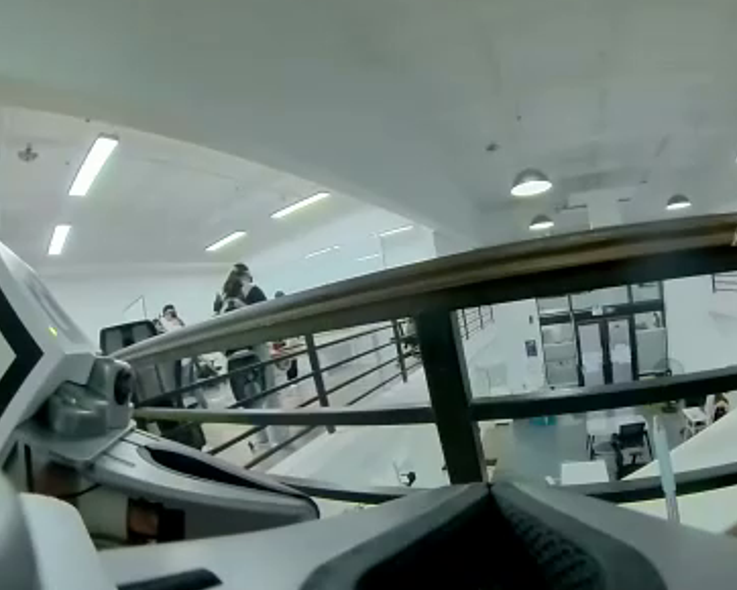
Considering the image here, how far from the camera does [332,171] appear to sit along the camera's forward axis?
9.308ft

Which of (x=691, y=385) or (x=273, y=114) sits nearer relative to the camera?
(x=691, y=385)

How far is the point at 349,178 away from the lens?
299.9 centimetres

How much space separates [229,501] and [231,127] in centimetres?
243.6

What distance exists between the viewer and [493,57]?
8.943 ft

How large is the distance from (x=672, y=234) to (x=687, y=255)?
3.4cm

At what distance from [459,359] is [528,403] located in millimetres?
124

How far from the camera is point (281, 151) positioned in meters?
2.41

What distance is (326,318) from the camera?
548 mm

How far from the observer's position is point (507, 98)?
3155 millimetres

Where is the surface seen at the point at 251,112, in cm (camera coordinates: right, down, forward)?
(-87.9, -125.3, 213.9)

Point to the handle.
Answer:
(660, 470)

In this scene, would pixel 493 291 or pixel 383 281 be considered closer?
pixel 493 291

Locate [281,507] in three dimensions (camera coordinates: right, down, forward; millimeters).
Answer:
(-51, 103, 141)

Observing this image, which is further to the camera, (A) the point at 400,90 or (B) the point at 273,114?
(A) the point at 400,90

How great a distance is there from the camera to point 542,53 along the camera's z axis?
248.9 cm

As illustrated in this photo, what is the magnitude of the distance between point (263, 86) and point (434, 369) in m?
2.50

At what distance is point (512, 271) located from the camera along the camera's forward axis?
1.217 feet
